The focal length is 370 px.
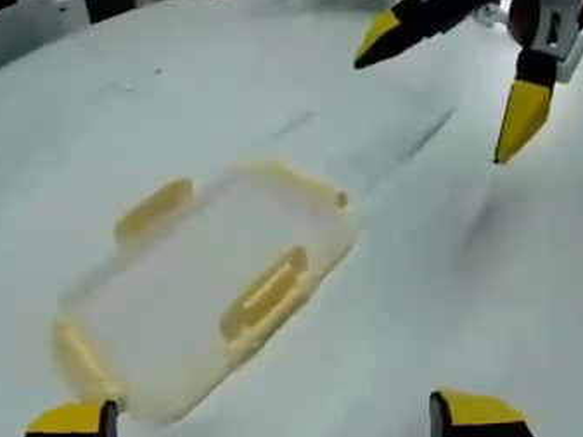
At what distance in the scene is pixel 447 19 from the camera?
8.52 inches

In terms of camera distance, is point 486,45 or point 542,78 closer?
point 542,78

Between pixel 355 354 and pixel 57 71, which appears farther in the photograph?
pixel 57 71

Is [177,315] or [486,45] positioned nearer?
[177,315]

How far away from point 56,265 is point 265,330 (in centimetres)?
16.0

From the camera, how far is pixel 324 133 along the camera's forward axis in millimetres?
327

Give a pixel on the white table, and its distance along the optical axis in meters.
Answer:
[142, 109], 0.381 meters

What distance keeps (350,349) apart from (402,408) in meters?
0.042

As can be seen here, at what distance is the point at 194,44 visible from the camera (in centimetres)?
55.0

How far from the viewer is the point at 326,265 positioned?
218mm

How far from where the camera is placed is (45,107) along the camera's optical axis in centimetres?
42.1

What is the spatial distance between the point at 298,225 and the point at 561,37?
211 mm

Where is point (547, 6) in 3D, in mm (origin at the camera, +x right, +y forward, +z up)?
(156, 153, 130)

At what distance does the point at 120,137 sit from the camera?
1.113ft

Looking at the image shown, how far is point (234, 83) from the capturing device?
16.31 inches

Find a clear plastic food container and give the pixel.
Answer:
(203, 291)

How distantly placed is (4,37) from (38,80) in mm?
387

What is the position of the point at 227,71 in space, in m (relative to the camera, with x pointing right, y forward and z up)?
(-0.081, 0.446, 0.191)

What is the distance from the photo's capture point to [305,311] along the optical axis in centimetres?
19.8
